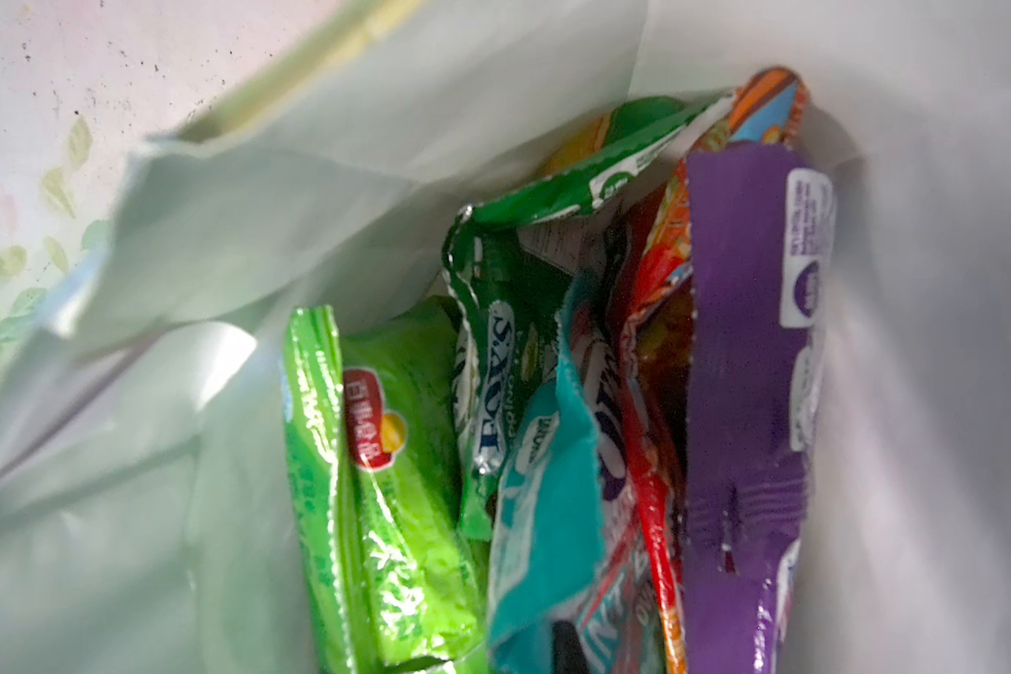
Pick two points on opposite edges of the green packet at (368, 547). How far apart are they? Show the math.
True span: about 3.5 cm
Opposite edges: (303, 556), (460, 535)
Span in pixels = sqrt((460 - 303)^2 + (556 - 535)^2) = 158 px
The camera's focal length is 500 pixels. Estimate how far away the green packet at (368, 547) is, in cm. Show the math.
Depth = focal length * true span / span in pixels = 500 * 3.5 / 158 = 11.1 cm
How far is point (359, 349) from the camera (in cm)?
10.8
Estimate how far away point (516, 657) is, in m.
0.08
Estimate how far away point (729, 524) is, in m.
0.11
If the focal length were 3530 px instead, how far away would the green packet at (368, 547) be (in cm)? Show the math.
Depth = focal length * true span / span in pixels = 3530 * 3.5 / 158 = 78.2 cm
